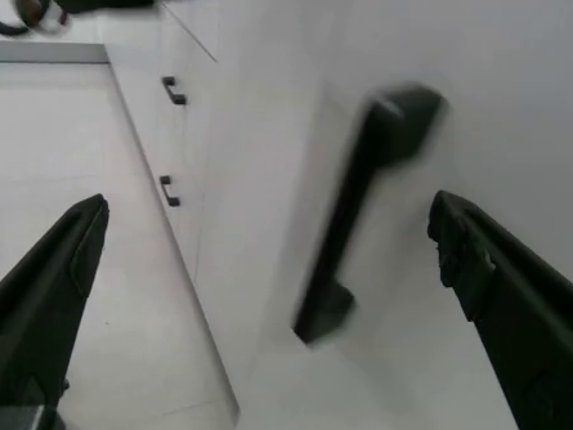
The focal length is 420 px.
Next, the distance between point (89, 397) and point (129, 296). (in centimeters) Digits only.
22.6
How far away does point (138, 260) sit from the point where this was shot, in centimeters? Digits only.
95.6
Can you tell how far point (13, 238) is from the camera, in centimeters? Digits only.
94.7
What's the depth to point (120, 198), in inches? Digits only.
43.8
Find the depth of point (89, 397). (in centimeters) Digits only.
69.8
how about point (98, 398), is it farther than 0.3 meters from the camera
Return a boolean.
True
